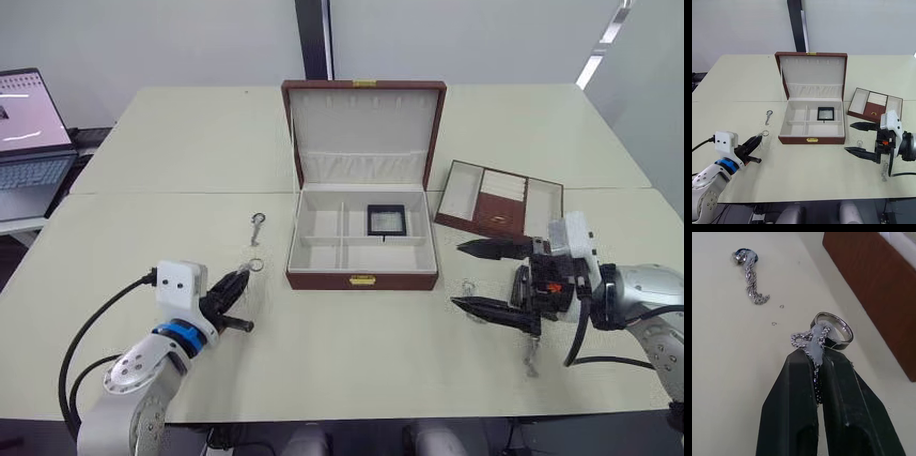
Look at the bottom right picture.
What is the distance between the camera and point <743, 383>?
13 cm.
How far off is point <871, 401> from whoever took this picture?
7 cm.
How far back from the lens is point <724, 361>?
14 cm.
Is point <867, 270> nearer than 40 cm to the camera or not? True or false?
True.
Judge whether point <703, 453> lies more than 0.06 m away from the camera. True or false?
True.
